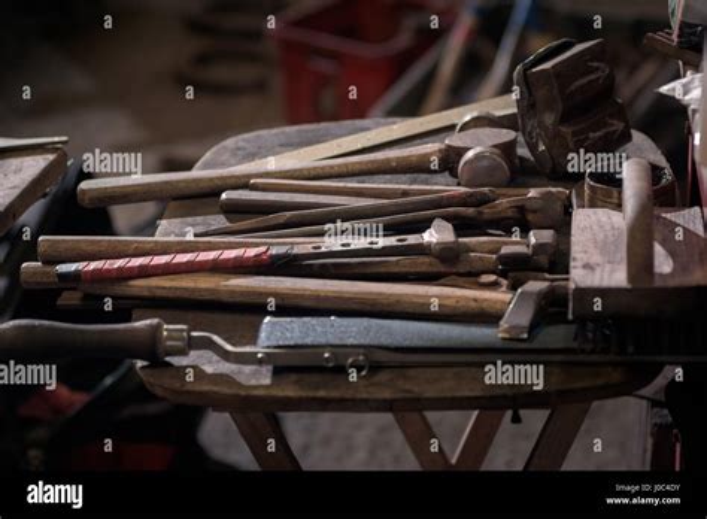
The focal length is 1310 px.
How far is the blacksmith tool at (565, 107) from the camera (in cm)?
232.8
